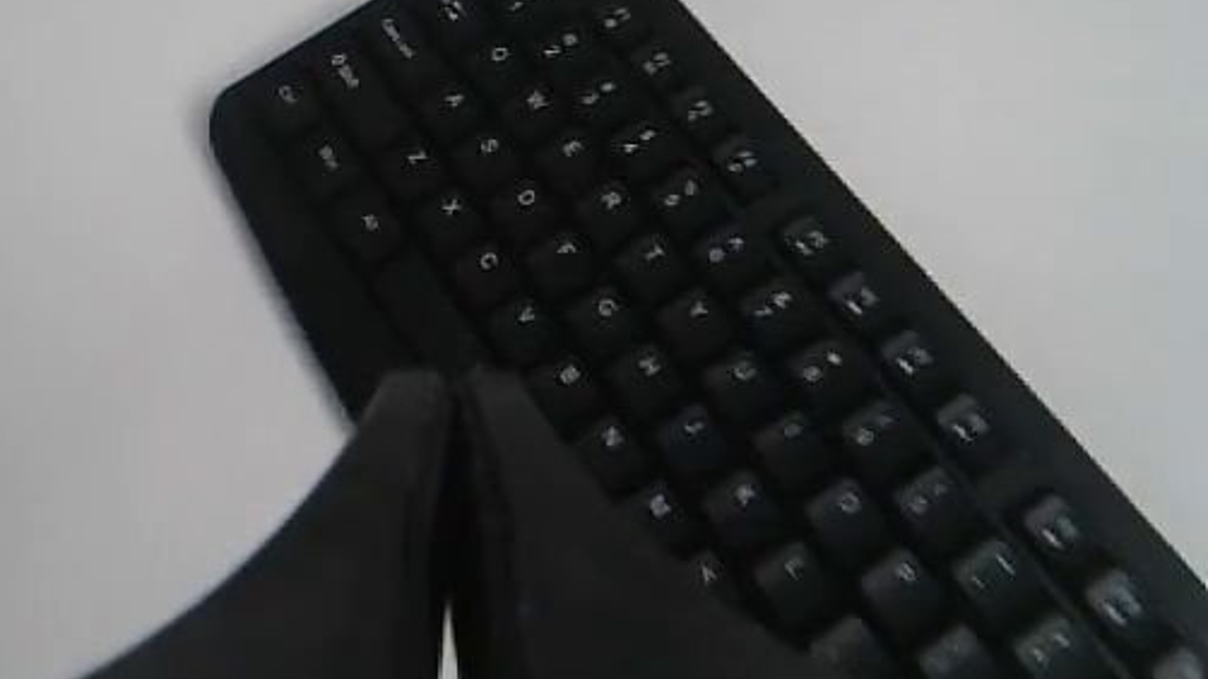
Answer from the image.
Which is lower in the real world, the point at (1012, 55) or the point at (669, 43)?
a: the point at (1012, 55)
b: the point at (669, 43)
a
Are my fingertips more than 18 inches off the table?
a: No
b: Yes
a
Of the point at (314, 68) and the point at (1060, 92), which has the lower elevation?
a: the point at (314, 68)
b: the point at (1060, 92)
b
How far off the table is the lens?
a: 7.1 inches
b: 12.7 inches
b
